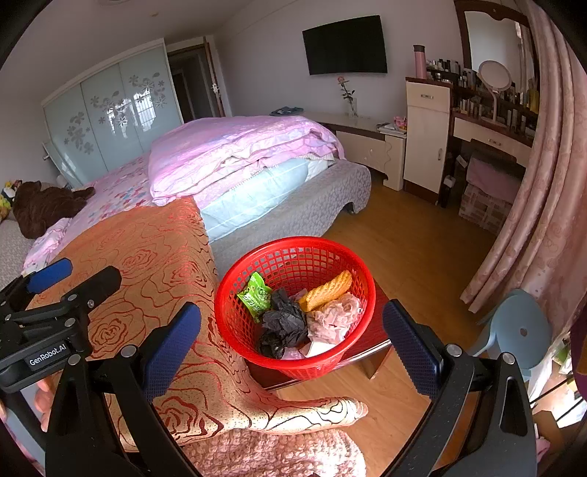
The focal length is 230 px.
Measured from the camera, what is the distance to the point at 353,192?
45.06 inches

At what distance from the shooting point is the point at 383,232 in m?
1.144

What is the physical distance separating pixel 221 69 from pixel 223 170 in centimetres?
395.2

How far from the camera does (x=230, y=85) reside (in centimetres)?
331.4

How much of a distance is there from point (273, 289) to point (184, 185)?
1.902 ft

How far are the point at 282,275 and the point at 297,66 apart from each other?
2.535 metres

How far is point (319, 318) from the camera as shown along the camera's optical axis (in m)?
0.290

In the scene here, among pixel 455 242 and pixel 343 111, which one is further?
pixel 343 111

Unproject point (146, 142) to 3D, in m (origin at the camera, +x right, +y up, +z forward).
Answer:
(-2.333, 1.533, 2.822)

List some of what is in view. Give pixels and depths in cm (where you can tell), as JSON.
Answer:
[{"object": "pale blue stool", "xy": [518, 330]}, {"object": "curtain", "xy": [551, 219]}, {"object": "orange waffle-patterned packet", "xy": [328, 289], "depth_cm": 30.1}, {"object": "green wrapper", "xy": [256, 295], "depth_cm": 33.3}, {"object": "red basket", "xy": [234, 326]}, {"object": "low dark desk", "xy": [371, 330]}]

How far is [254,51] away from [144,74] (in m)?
1.757

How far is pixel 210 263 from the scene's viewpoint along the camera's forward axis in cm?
36.7

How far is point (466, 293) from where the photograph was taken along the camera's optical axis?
0.664 metres

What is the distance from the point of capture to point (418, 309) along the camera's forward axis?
76.2cm

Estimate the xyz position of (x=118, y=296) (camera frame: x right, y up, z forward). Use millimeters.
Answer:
(-244, -80, 238)

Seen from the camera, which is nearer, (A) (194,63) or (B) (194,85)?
(A) (194,63)

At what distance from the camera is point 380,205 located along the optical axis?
1329 millimetres

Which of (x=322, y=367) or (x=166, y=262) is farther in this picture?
(x=166, y=262)
